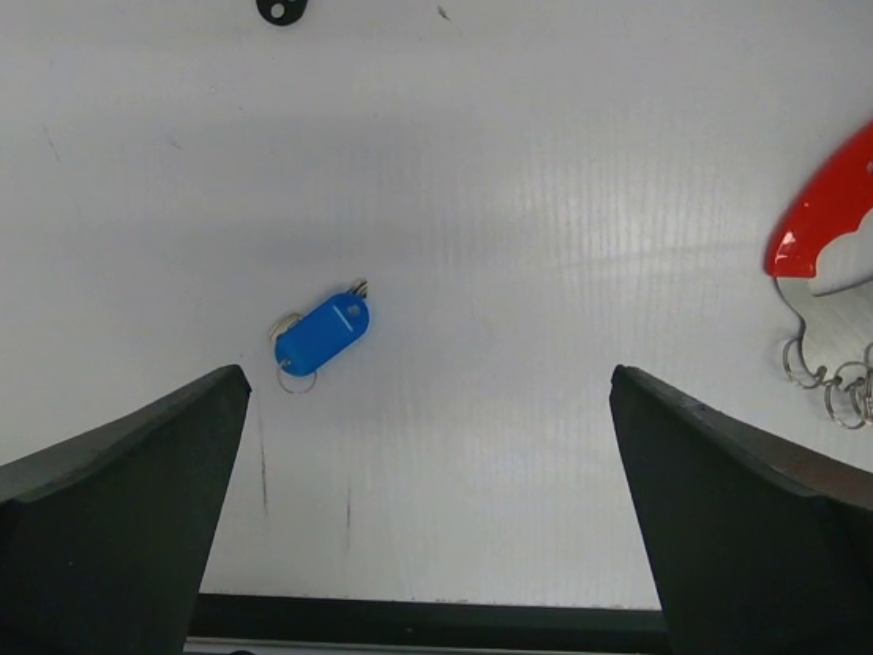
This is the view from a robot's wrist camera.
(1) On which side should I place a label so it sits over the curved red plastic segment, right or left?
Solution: right
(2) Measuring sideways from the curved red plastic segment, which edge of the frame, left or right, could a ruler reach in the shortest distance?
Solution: right
